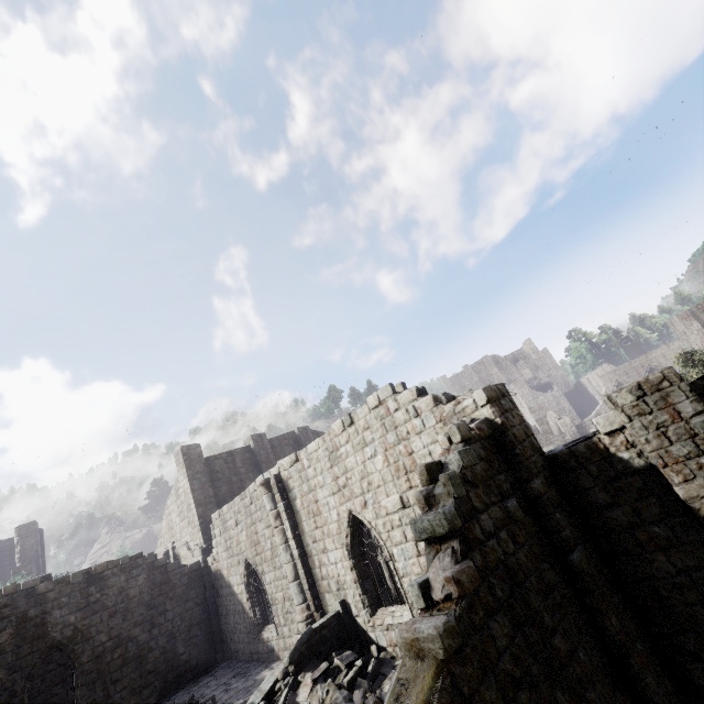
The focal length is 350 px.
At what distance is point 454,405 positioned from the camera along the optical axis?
8844 millimetres

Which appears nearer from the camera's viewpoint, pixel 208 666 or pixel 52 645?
pixel 52 645

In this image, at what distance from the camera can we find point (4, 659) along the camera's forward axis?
47.0ft

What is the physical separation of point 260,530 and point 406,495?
353 inches

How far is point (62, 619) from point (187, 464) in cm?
856

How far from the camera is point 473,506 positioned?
6.39 metres

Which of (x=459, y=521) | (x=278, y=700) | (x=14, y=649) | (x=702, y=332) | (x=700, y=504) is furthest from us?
(x=702, y=332)

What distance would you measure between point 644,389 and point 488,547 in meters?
4.64

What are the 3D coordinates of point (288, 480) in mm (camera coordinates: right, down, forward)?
(-2565, 5196, 14273)

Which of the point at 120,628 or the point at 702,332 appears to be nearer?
the point at 120,628

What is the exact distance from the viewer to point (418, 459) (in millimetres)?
9914

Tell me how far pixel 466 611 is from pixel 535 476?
142 inches

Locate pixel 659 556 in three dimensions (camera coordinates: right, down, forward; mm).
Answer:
(6240, 4142, 7145)

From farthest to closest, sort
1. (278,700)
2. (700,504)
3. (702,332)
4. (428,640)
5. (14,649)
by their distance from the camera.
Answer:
(702,332) > (14,649) > (278,700) > (700,504) > (428,640)

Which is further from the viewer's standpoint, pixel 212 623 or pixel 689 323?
pixel 689 323

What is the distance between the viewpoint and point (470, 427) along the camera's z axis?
25.8 feet

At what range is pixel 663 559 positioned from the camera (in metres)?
7.11

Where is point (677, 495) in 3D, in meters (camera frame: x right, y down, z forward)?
(6.56, 2.90, 7.11)

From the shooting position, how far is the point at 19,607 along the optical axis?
15.3 m

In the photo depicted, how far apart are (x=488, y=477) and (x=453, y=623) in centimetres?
295

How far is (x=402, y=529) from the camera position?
10227 millimetres

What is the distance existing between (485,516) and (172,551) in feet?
79.4

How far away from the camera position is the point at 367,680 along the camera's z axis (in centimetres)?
930
